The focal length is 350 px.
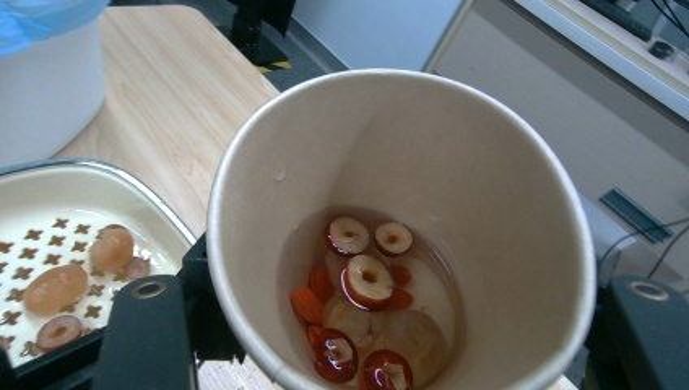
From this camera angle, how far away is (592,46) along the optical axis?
3.432 feet

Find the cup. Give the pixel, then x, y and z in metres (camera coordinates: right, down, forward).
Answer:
(398, 203), at (0.020, 0.003, 0.131)

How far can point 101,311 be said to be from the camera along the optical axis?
17.5 centimetres

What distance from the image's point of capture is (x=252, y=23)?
1.521 metres

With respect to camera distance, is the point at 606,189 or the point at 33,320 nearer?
the point at 33,320

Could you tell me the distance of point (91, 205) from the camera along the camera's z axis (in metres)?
0.200

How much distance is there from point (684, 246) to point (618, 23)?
771 mm

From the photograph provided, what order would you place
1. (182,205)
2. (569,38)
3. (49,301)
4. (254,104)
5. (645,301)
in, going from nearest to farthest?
(645,301)
(49,301)
(182,205)
(254,104)
(569,38)

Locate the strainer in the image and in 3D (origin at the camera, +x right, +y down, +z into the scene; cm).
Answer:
(49,236), at (-15.8, 2.2, 18.8)

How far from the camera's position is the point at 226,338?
0.074 metres

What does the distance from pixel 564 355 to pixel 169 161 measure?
386 millimetres

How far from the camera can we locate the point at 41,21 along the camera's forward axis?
22.3cm

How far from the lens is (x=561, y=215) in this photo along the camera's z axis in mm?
75

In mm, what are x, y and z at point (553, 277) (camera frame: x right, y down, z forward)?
(44, 17, 74)

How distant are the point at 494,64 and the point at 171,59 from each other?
1153 millimetres

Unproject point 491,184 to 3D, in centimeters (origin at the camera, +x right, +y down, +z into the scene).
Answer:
(3.9, -0.3, 9.3)

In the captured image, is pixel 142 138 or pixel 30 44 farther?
pixel 142 138

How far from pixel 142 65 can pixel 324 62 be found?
142.3 centimetres

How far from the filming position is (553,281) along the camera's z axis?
2.89 inches
